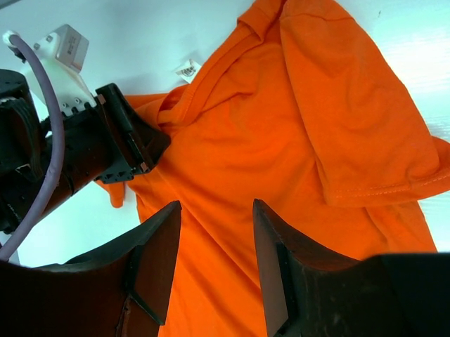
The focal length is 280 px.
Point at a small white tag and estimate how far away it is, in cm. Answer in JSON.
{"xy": [188, 70], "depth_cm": 33.7}
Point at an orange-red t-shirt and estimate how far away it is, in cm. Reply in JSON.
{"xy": [297, 119], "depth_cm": 30.2}
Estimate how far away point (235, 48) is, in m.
0.32
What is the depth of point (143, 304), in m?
0.08
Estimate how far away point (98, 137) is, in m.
0.27
